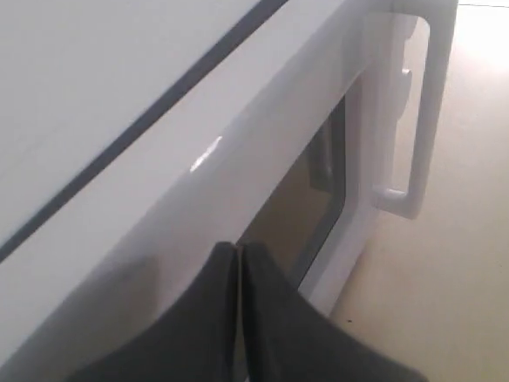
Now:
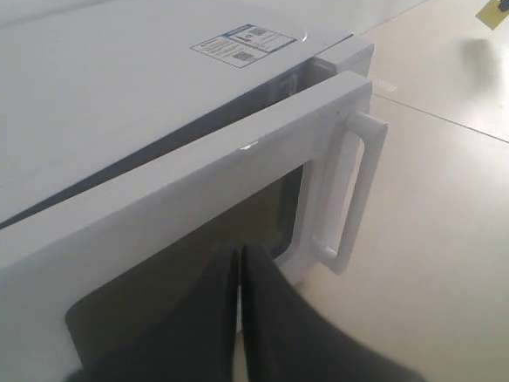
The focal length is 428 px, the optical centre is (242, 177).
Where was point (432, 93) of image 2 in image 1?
out of view
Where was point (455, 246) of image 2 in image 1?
out of view
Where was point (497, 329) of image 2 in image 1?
out of view
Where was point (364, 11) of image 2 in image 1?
out of view
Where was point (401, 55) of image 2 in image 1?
out of view
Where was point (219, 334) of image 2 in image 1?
on the gripper
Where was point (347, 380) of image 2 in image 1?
on the gripper
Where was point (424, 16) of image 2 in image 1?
out of view
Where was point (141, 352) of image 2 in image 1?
on the gripper
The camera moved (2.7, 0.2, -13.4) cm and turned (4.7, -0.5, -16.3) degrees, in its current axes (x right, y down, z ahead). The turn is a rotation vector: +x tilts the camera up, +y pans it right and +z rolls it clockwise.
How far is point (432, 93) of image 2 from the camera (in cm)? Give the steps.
In image 1: out of view, so can't triangulate
Depth ≈ 81.6 cm
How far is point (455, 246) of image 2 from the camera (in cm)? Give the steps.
In image 1: out of view, so can't triangulate
Depth ≈ 51.3 cm
